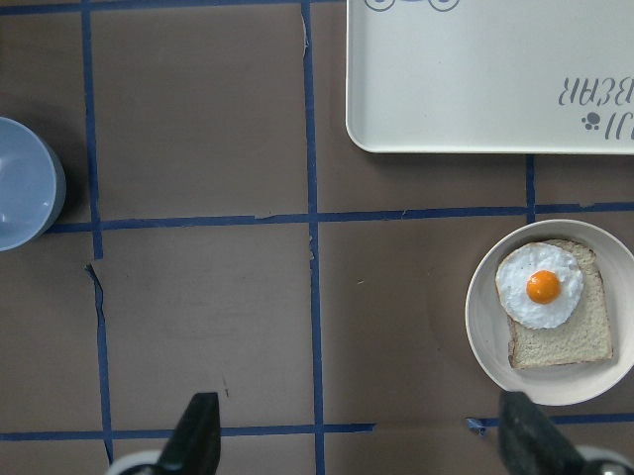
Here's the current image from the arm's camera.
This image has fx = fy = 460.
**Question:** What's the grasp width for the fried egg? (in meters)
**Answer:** 0.091

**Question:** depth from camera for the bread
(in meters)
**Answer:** 0.495

